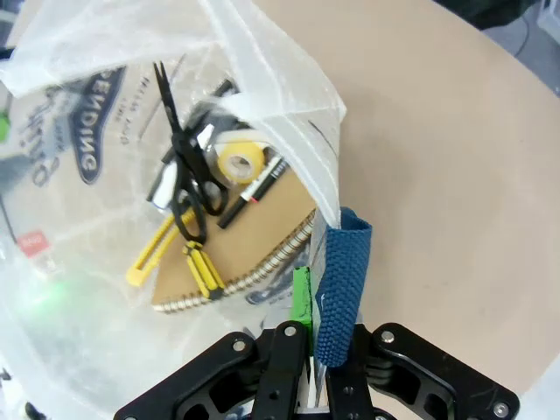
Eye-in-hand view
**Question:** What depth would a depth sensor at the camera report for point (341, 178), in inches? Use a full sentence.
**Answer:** The camera sees point (341, 178) at a depth of 14.2 in.

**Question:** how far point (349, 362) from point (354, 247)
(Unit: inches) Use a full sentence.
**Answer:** Measured in 3D, the distance from point (349, 362) to point (354, 247) is 1.4 in.

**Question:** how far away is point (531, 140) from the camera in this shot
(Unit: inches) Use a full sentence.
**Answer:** The distance from the camera to point (531, 140) comes out to 12.4 in.

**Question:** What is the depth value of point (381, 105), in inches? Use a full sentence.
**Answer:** From the lens, point (381, 105) is about 13.3 in away.

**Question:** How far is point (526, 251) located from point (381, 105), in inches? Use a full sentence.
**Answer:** The real-world distance between point (526, 251) and point (381, 105) is approximately 10.9 in.

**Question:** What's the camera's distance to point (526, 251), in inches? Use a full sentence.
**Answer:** The range from the camera to point (526, 251) is 13.3 in.

